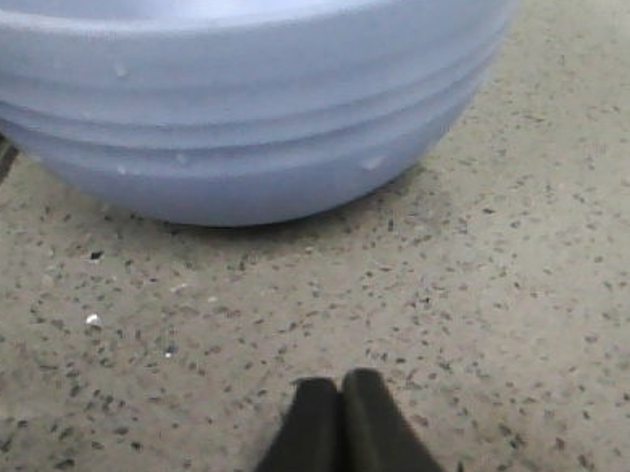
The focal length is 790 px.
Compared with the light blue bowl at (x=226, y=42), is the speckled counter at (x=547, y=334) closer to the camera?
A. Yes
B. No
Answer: B.
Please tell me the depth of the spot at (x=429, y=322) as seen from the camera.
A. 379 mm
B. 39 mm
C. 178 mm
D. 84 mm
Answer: C.
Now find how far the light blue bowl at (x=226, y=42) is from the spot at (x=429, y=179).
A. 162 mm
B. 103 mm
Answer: B.
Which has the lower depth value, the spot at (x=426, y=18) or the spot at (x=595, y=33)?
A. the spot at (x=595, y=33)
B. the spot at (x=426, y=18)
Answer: B.
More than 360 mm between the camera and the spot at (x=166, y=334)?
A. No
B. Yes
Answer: A.
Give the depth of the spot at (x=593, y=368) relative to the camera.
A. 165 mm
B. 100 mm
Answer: A.
